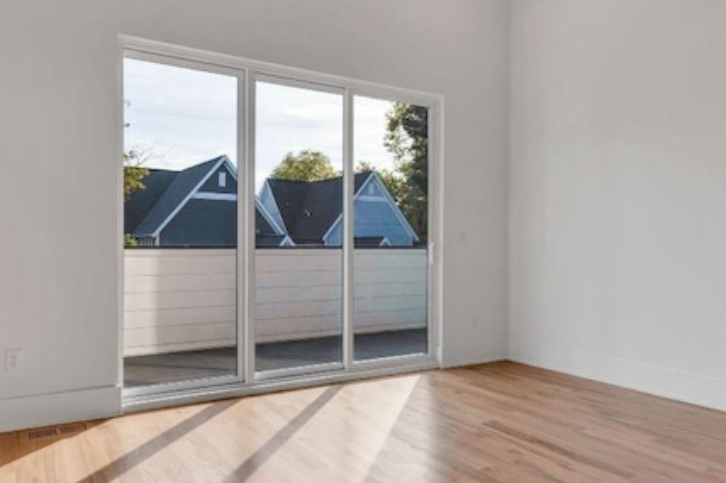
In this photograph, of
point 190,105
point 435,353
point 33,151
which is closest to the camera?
point 33,151

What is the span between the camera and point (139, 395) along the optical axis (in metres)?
3.68

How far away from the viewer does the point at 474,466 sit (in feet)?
8.97

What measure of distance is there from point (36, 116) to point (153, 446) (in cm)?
200

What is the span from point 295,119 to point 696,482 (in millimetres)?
3347

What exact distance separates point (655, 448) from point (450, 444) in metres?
1.09

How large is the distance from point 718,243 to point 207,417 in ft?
11.4

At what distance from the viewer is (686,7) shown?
403 centimetres

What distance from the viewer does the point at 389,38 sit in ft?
15.4

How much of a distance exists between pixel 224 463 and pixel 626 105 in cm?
379

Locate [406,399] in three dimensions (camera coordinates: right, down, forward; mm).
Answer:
(298, 1094, 3952)

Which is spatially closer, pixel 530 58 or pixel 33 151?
pixel 33 151

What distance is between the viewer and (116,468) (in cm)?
268

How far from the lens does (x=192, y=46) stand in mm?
3807

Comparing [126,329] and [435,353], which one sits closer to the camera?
[126,329]

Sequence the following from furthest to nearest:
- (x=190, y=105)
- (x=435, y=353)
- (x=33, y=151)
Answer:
1. (x=435, y=353)
2. (x=190, y=105)
3. (x=33, y=151)

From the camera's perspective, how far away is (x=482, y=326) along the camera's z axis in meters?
5.20

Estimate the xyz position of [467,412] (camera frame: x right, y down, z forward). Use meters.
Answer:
(0.66, 1.09, 3.62)

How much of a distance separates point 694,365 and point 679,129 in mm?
1640

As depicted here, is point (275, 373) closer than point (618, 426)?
No

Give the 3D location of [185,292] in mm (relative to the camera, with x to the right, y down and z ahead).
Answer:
(-1207, 348, 3884)

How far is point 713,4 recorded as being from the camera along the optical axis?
3.87 meters

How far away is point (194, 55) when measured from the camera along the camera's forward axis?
3879 millimetres
